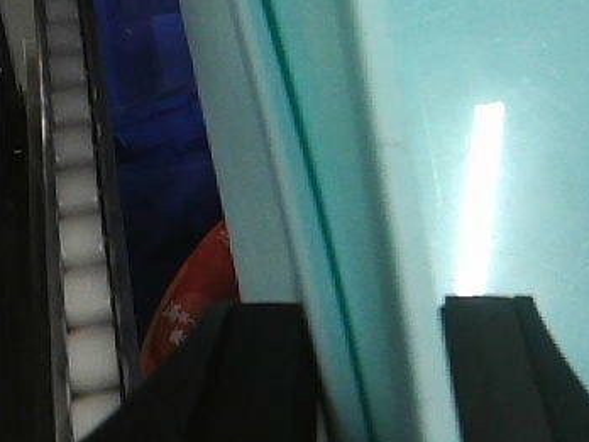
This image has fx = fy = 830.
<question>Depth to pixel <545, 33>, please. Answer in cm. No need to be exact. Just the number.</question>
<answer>20</answer>
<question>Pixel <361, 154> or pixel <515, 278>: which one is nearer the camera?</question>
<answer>pixel <361, 154></answer>
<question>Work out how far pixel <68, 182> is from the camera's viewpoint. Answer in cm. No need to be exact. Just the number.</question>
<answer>49</answer>
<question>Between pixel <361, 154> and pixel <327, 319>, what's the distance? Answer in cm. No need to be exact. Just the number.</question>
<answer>2</answer>
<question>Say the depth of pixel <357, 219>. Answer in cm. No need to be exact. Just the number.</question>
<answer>10</answer>
